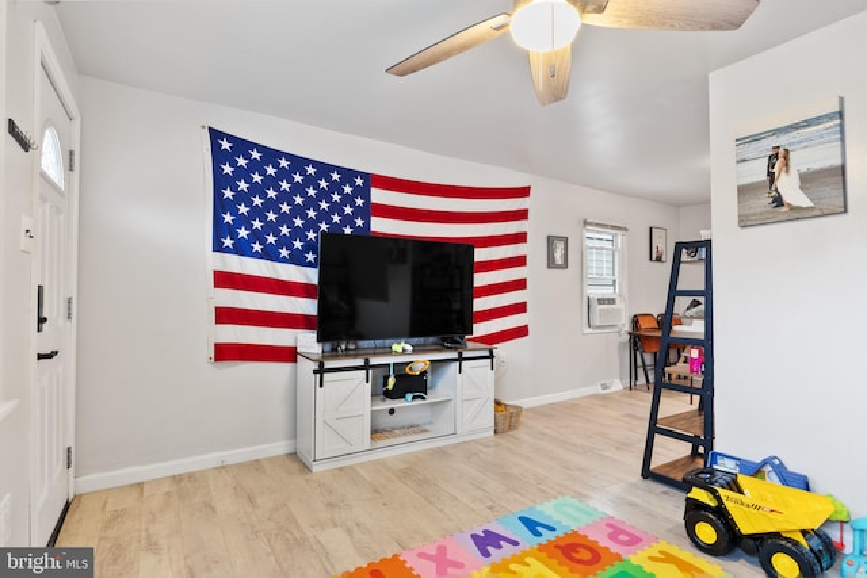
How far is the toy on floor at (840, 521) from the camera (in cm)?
202.2
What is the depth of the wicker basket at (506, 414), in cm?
391.8
